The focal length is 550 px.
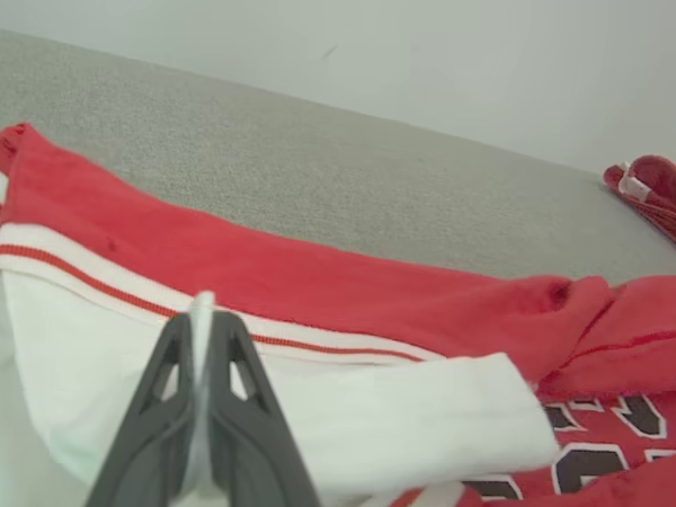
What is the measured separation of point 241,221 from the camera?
0.791 feet

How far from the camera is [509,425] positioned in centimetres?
14.5

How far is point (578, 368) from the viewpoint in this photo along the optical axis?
0.779 feet

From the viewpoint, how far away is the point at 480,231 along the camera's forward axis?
34.6 cm

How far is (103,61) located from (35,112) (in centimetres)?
10.0

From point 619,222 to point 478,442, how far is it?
0.374 meters

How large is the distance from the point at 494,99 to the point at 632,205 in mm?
245

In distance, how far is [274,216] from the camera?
0.257 metres

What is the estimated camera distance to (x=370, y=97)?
0.635m

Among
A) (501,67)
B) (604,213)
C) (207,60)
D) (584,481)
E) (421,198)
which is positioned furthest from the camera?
(501,67)

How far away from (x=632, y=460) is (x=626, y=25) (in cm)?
60.8

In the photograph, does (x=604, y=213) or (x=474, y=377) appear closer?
(x=474, y=377)

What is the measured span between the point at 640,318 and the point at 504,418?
5.65 inches

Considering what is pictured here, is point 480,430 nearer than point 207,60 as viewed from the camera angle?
Yes

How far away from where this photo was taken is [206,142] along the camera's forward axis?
0.288 m

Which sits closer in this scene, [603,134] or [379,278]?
[379,278]

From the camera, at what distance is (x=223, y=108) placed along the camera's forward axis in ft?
1.105

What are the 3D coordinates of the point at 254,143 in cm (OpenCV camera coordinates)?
(-4.8, -6.2, 31.4)

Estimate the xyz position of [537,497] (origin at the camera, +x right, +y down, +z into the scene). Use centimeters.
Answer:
(6.4, 7.9, 18.9)

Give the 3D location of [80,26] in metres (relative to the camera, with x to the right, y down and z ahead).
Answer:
(-0.229, -0.209, 0.473)

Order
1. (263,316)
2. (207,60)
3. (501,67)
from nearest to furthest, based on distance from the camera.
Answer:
(263,316)
(207,60)
(501,67)

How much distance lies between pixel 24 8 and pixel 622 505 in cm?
53.3

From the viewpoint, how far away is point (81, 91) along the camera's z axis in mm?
273
